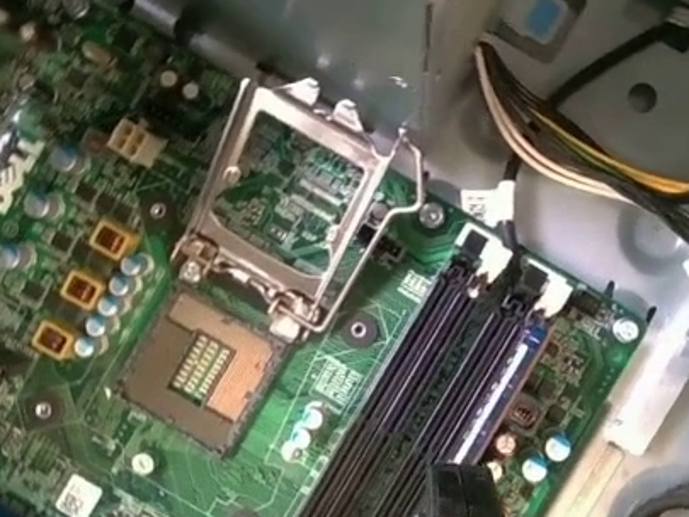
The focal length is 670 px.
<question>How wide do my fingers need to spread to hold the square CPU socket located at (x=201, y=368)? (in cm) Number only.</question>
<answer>4</answer>
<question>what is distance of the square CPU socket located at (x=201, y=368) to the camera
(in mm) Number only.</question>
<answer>217</answer>
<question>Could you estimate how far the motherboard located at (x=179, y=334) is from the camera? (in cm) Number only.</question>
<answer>22</answer>
